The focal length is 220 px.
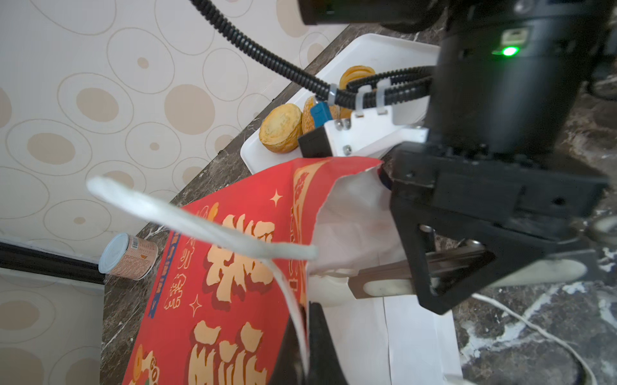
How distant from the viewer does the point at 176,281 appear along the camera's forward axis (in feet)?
0.597

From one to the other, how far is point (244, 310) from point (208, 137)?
0.502 metres

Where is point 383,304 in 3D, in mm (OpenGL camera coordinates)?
(85, -115, -239)

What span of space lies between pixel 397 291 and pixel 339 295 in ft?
0.163

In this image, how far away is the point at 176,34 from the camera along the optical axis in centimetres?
42.0

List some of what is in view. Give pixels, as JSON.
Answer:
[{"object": "white cord handle", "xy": [200, 226]}]

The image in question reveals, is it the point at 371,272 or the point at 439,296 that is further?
the point at 371,272

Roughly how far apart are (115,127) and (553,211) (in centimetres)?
60.8

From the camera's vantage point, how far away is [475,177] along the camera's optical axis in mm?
84

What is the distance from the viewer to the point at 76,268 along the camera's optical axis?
0.495 meters

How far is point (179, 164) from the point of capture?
0.538m

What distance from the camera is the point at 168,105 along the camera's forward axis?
46.8 centimetres

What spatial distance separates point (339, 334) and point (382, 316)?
0.171ft

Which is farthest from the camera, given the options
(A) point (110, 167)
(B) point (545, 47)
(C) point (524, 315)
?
(A) point (110, 167)

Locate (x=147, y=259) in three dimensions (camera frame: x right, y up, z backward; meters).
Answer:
(-0.319, -0.125, -0.434)

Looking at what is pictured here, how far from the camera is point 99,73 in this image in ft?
1.275

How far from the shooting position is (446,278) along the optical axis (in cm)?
13.7

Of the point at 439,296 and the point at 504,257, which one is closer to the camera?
the point at 504,257
